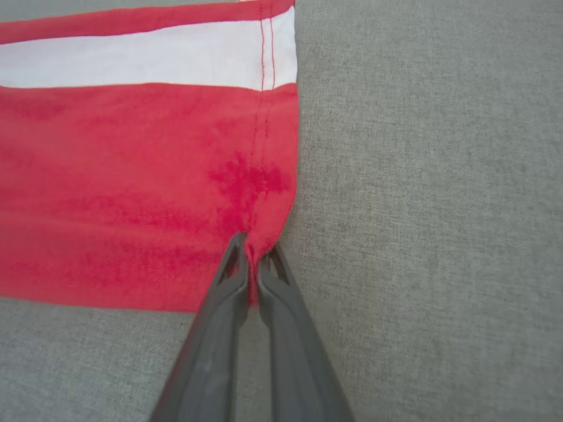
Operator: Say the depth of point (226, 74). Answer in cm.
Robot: 13.9 centimeters, roughly.
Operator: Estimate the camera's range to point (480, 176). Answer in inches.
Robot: About 4.7 inches from the camera.
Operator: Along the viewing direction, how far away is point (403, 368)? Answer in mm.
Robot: Looks like 93 millimeters.
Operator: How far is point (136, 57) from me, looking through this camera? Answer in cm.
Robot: Depth: 14.6 centimeters.
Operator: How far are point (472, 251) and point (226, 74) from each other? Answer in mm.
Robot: Just about 130 millimeters.
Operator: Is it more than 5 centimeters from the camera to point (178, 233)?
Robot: Yes.
